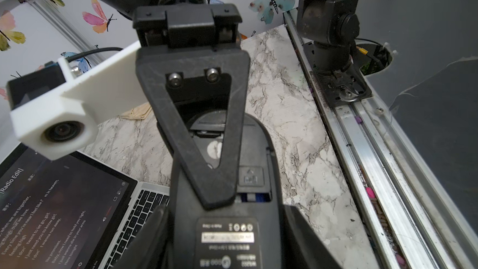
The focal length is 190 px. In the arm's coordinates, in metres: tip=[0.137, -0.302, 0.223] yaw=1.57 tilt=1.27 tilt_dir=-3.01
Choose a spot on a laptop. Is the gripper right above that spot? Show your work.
Laptop: at (52, 216)
Where the gripper would land: (224, 214)
Error right in the picture ≈ -0.343 m
Error up in the picture ≈ 0.066 m
Picture right, in the arm's axes = (cos(yaw), sin(yaw)) = (cos(1.57), sin(1.57)) = (0.001, 1.000)
Picture up, in the arm's axes = (-sin(yaw), cos(yaw)) = (-1.000, 0.001)
Move = error right × picture right + error up × picture up = -0.343 × (0.001, 1.000) + 0.066 × (-1.000, 0.001) = (-0.066, -0.343) m
New position = tip + move = (0.137, -0.302) + (-0.066, -0.343) = (0.071, -0.645) m
Length of the move = √((-0.066)² + (-0.343)²) = 0.349 m
Lined up (within 0.02 m)? 0.349 ≥ 0.02, so no
